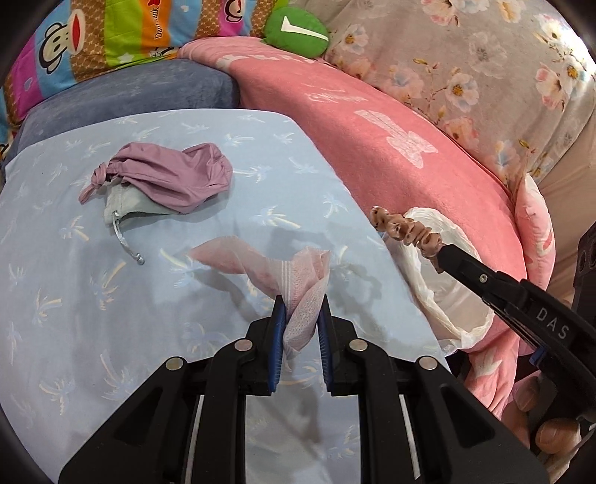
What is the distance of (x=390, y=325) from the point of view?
0.236 metres

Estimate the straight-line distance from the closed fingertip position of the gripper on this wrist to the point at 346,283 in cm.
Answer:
12.9

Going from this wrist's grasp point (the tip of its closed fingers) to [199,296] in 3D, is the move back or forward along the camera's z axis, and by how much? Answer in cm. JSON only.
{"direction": "forward", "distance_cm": 5.8}

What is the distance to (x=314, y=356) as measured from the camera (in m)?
0.193

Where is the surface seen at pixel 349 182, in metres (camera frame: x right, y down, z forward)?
(0.104, -0.138, 0.497)

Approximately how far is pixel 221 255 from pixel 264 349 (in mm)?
85

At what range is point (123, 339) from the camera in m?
0.138

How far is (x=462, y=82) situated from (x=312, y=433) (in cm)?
115.9

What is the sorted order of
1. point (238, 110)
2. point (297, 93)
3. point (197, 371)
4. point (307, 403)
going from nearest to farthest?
point (197, 371)
point (307, 403)
point (238, 110)
point (297, 93)

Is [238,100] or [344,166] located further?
[238,100]

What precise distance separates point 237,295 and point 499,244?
0.583m

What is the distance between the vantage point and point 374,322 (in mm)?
232

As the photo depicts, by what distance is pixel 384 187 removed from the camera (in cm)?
45.1

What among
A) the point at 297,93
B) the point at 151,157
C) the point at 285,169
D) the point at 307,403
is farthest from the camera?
the point at 297,93

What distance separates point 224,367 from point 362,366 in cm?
4.6

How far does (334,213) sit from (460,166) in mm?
596

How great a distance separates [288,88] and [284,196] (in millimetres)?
378

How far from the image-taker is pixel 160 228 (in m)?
0.210

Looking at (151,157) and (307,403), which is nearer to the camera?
(307,403)

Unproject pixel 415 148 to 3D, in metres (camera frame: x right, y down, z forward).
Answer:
(0.289, -0.244, 0.502)

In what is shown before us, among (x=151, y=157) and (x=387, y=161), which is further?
(x=387, y=161)

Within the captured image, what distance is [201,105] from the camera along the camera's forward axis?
547mm

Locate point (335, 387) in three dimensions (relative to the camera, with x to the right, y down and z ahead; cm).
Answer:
(1.0, 4.7, 6.4)

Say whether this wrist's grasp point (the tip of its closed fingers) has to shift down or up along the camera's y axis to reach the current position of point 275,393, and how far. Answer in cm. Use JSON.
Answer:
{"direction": "down", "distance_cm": 9.1}

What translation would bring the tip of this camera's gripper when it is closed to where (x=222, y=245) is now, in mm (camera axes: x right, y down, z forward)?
(-54, -34, 16)

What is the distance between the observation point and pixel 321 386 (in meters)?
0.177

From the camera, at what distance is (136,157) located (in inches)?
7.66
